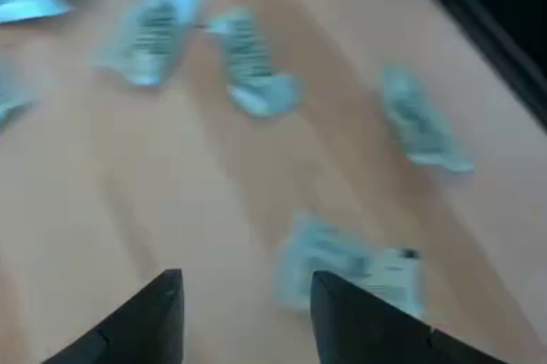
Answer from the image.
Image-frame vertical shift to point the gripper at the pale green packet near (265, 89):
Up.
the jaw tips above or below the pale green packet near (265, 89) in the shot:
Below.
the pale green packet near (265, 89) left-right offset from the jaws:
1.3 cm right.
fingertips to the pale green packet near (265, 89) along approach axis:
9.9 cm.
